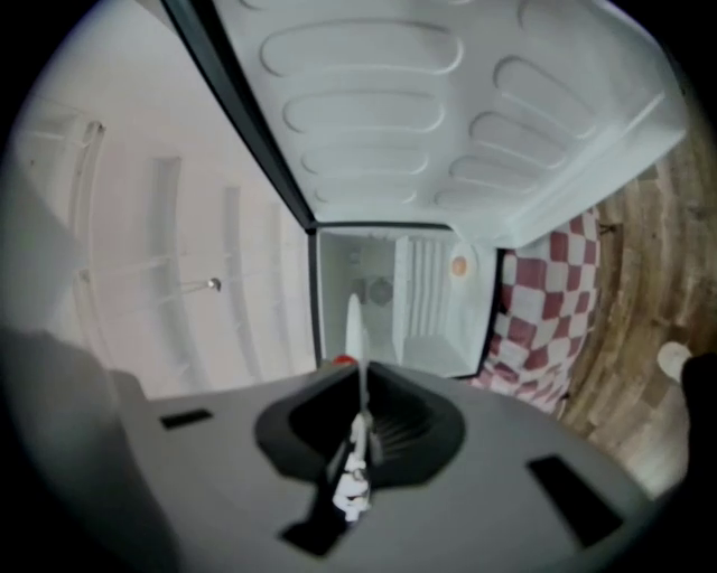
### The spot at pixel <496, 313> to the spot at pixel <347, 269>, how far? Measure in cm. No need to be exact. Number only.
45

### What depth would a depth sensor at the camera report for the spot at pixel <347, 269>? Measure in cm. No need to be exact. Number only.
56

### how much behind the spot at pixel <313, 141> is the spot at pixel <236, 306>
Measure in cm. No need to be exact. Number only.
123

